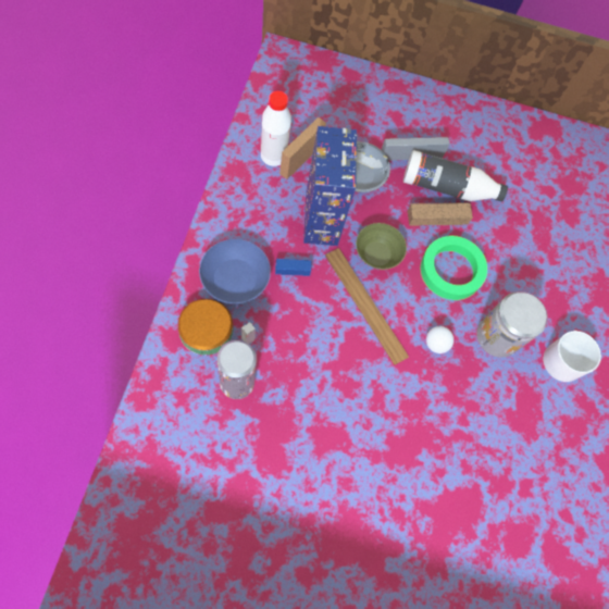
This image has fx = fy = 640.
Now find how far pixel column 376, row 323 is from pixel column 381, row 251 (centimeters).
13.2 centimetres
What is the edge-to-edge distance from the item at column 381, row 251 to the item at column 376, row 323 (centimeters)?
2.4 centimetres
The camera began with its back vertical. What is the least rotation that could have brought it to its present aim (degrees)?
68°
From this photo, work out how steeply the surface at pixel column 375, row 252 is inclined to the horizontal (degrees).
0°
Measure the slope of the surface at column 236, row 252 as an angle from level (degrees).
48°
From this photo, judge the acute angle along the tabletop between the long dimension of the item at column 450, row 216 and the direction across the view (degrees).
4°
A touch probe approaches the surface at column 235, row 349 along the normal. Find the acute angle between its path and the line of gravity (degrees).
0°
